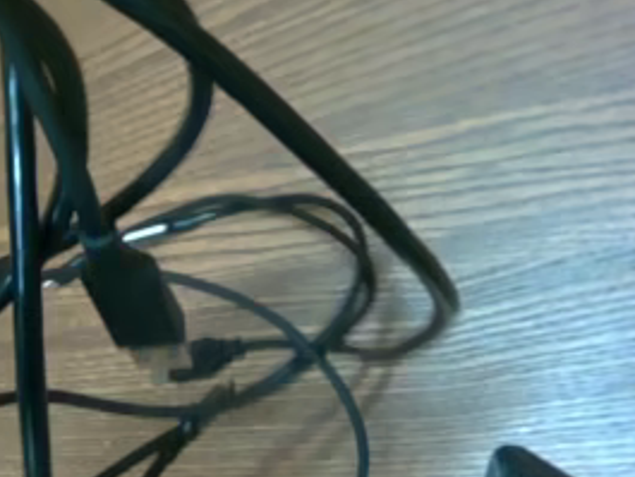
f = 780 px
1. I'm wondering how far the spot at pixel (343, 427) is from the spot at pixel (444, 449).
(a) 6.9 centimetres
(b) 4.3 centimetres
(b)
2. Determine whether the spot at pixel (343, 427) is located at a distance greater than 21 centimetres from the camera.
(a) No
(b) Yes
(b)
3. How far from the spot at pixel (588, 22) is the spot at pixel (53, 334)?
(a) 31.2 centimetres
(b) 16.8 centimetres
(a)
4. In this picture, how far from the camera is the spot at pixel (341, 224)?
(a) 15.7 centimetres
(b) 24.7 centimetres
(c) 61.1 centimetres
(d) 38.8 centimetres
(d)
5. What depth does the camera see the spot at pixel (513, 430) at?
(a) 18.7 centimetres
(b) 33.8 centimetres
(b)
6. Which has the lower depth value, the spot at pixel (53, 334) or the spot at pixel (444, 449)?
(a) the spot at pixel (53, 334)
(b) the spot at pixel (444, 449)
(b)
